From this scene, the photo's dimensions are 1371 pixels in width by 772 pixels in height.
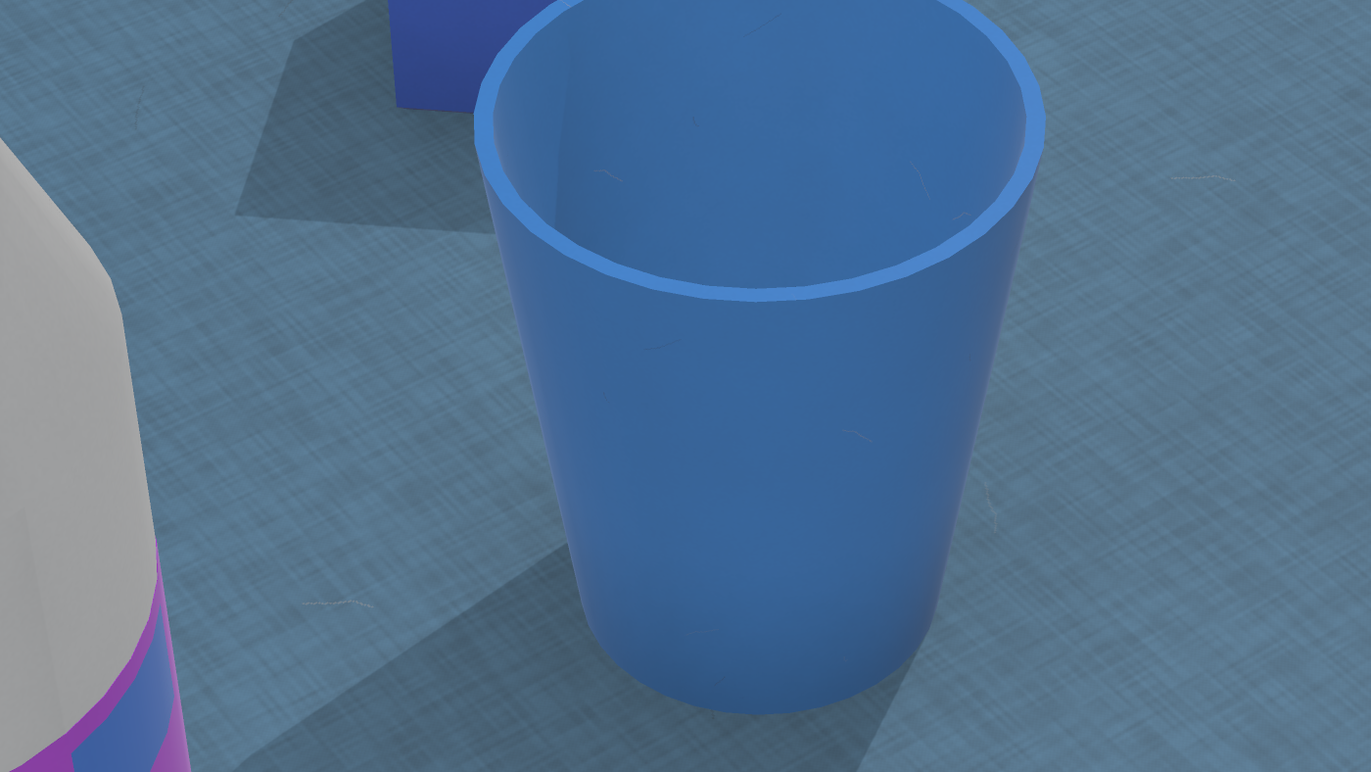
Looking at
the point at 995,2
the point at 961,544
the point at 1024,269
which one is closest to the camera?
the point at 961,544

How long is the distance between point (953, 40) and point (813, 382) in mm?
73

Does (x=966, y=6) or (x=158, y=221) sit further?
(x=158, y=221)

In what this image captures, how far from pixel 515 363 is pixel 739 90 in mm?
91

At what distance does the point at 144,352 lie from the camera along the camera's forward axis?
2.323 ft

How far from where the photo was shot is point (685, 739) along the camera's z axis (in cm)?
63.3

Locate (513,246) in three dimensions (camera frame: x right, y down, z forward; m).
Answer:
(-0.026, -0.021, 0.582)

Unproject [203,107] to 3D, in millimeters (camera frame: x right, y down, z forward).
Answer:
(-97, -56, 763)

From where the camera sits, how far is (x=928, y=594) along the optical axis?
25.12 inches

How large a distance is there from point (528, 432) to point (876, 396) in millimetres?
124

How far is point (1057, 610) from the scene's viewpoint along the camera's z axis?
0.655 metres

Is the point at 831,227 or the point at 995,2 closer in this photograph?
the point at 831,227

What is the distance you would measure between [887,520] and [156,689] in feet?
0.599

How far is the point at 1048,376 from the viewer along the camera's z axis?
69.9cm

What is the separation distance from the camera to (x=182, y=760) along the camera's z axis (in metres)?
0.470

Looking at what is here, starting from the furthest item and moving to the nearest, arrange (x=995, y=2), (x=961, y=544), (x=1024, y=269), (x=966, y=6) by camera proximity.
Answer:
(x=995, y=2), (x=1024, y=269), (x=961, y=544), (x=966, y=6)

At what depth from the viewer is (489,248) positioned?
2.392 ft

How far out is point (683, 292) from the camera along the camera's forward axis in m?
0.560

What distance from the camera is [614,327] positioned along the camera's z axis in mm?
572

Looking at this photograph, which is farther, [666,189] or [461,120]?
[461,120]

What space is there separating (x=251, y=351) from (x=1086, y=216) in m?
0.163

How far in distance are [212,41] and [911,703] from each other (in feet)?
0.759

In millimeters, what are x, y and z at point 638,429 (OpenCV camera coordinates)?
(-7, 7, 588)
